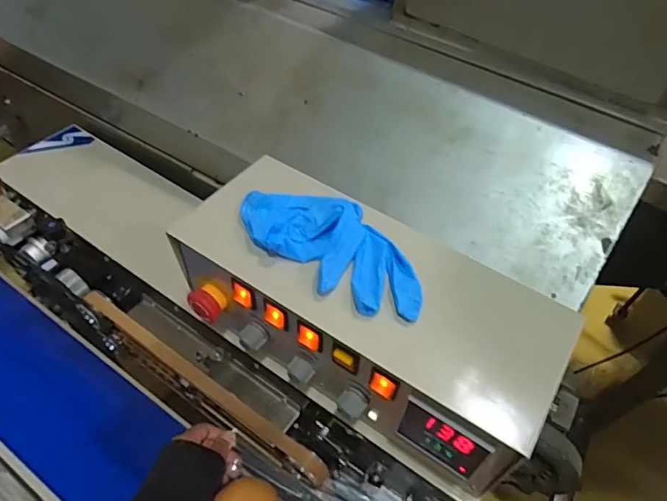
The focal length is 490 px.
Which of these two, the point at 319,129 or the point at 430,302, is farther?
the point at 319,129

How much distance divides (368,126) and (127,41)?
0.377 metres

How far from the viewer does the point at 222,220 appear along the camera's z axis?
0.451m

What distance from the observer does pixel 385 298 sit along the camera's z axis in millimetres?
400

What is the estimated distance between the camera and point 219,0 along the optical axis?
662mm

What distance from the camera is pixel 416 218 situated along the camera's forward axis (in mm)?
547

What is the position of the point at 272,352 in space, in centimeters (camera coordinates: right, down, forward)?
(-6.5, 10.9, 51.9)

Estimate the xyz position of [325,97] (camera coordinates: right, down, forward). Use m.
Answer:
(-0.010, -0.185, 0.589)

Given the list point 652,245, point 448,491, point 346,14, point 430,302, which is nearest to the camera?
point 430,302

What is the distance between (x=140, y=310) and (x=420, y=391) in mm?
389

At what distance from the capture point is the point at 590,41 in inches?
22.09

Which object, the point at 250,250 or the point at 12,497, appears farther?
the point at 12,497

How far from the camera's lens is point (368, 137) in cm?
57.2

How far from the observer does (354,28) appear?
2.050ft

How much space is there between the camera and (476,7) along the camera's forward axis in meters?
0.591

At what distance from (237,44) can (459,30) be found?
285 millimetres

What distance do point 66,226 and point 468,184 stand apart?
49.9 centimetres

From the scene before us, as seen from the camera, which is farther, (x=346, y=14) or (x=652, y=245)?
(x=652, y=245)

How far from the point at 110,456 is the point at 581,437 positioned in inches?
43.14

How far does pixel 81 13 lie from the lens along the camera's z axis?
0.709m

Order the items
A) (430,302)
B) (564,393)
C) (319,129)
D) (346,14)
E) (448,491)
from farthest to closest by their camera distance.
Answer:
1. (564,393)
2. (346,14)
3. (319,129)
4. (448,491)
5. (430,302)

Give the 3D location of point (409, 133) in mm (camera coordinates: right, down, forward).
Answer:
(88, -134, 559)

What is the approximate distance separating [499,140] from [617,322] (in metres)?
1.451
